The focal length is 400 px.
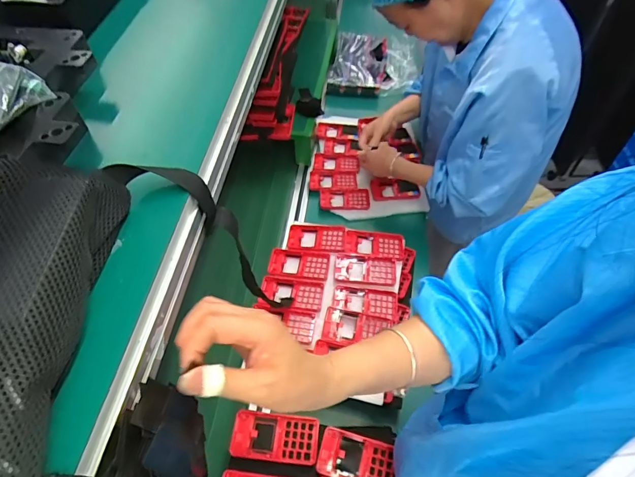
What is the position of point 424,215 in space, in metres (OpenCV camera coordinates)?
(0.279, -0.060, 1.050)

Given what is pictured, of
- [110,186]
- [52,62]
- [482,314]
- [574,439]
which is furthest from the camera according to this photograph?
[52,62]

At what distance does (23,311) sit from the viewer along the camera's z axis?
0.913ft

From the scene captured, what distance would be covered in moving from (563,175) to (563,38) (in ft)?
5.479

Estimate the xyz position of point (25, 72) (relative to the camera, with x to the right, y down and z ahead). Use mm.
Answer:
(-298, -169, 411)

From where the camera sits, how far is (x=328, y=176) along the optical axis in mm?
1091

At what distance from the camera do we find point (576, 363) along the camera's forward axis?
31.5cm

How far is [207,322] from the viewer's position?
0.969 feet

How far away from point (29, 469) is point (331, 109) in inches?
47.85

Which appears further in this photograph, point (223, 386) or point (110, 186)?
point (110, 186)

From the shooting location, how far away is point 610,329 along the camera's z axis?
0.278 meters

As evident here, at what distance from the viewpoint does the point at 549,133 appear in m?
0.815

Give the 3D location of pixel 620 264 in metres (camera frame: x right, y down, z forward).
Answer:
(0.186, 0.016, 0.247)

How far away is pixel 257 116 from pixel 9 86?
645 mm

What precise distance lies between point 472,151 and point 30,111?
0.712m

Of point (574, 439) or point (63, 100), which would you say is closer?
point (574, 439)

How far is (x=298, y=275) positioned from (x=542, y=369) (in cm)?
53.8

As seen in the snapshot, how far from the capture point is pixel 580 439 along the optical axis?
249 millimetres

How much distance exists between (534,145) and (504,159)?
0.235ft

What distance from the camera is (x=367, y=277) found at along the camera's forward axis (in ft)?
2.690

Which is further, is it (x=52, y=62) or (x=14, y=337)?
(x=52, y=62)

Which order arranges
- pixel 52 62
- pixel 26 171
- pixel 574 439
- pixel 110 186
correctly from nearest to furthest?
pixel 574 439, pixel 26 171, pixel 110 186, pixel 52 62

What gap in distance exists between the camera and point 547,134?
81.3cm
